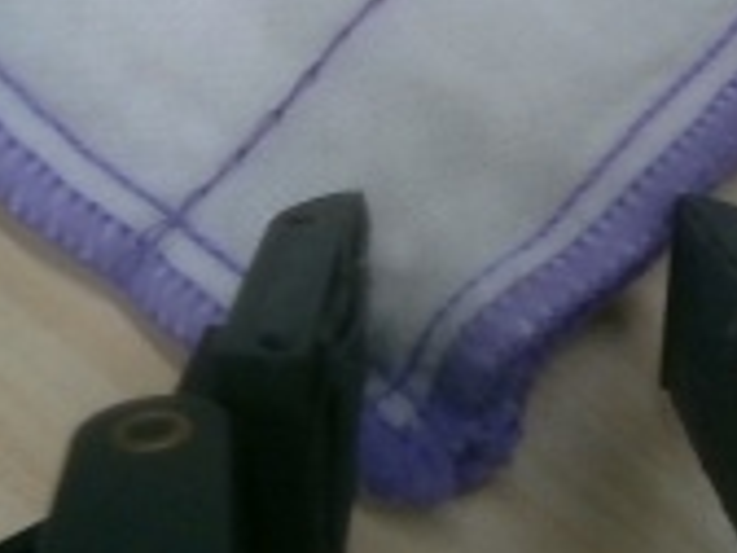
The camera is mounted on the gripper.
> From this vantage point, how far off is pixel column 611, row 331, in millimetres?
115 millimetres
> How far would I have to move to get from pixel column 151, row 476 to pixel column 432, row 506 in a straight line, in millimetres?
53 millimetres
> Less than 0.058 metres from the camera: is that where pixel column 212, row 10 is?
No
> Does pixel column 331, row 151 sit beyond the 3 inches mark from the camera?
Yes
